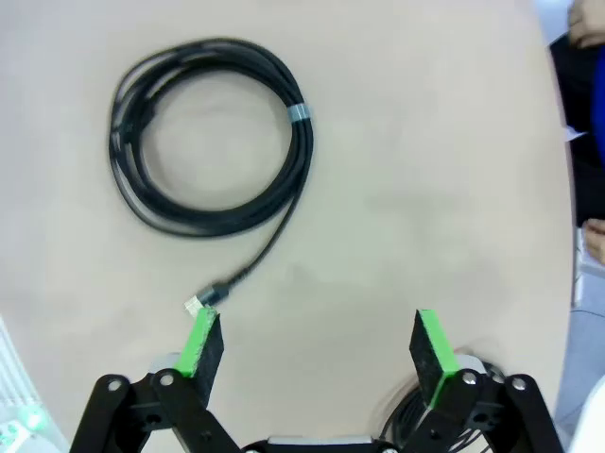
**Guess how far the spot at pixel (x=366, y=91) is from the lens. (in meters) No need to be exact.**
Maybe 0.24 m.

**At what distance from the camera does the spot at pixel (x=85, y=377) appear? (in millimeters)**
That's 241 mm.

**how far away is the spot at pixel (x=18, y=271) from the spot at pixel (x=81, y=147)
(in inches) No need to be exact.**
Just about 5 in.

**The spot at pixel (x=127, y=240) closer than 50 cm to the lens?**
Yes

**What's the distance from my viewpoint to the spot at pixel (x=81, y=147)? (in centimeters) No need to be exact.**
About 21 cm from the camera.

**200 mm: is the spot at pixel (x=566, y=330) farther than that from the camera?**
Yes

